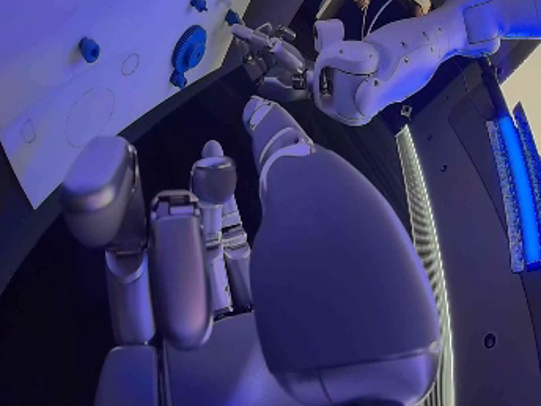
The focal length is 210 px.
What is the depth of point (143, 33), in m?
0.170
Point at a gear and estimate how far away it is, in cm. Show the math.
Pixel: (189, 49)
Edges: (173, 83), (201, 27)
Span in the image = √((201 − 173)² + (83 − 27)²) = 63 px
Physical span ≈ 7.5 cm
Depth = focal length × physical span / span in the image = 210 × 7.5 / 63 = 25.0 cm
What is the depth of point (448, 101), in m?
2.214
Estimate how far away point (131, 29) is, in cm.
15.0
